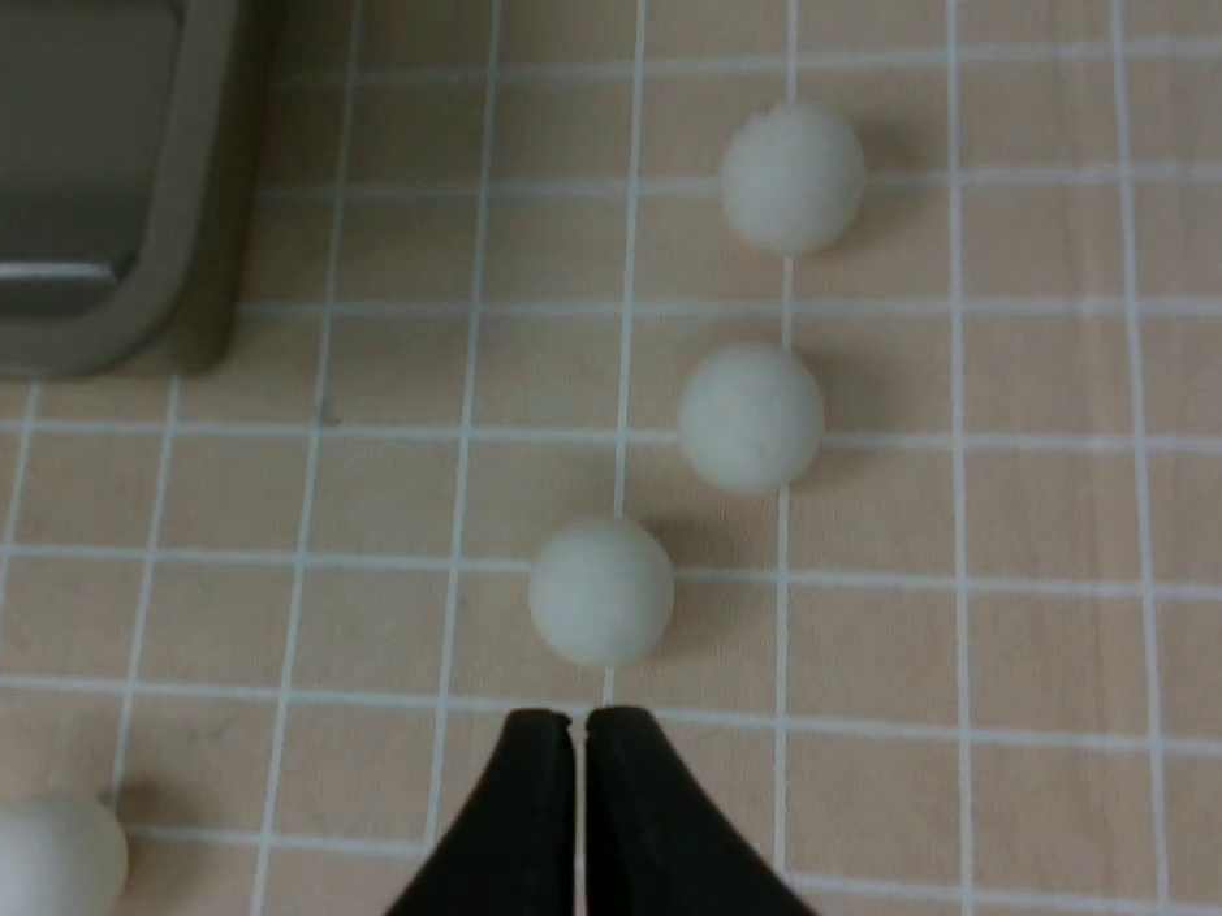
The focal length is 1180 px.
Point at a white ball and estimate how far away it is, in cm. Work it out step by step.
Pixel: (790, 173)
Endpoints: (793, 107), (793, 255)
Span in the image = 255 - 107 = 148 px
True span ≈ 4.0 cm
Depth = focal length · true span / span in the image = 1180 · 4.0 / 148 = 31.9 cm
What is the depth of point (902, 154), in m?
0.360
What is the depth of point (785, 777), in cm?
32.2
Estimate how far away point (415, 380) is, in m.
0.367
